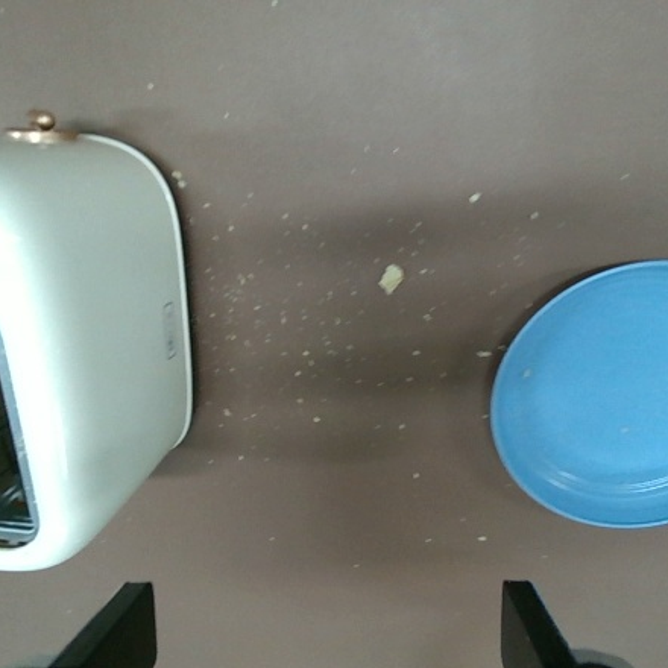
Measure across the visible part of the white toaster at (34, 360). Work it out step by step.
Physical size ≈ 24.7 cm
Endpoints: (34, 131), (34, 570)
Size in the image = 570 - 131 = 439 px
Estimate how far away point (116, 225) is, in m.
0.332
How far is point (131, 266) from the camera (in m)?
0.340
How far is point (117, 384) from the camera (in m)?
0.323
